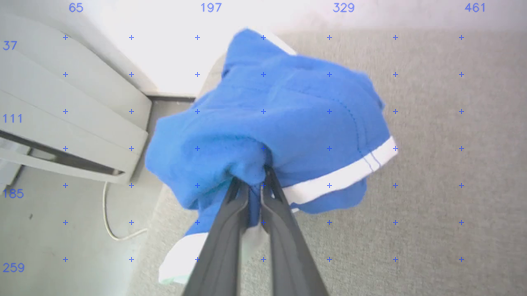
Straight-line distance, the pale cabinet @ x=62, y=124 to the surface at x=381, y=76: 68.2 centimetres.
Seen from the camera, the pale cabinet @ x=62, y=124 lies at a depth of 48.0 centimetres.
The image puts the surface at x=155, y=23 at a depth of 50.5 centimetres.
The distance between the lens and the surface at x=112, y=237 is 61.6 centimetres.
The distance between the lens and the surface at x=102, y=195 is 69.3 centimetres.
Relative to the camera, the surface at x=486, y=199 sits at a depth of 14.8 centimetres.
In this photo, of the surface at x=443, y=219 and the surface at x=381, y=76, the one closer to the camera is the surface at x=443, y=219.
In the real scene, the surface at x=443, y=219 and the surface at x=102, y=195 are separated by 89.1 centimetres, point to point.
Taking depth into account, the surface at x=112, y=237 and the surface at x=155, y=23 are 63.8 centimetres apart.
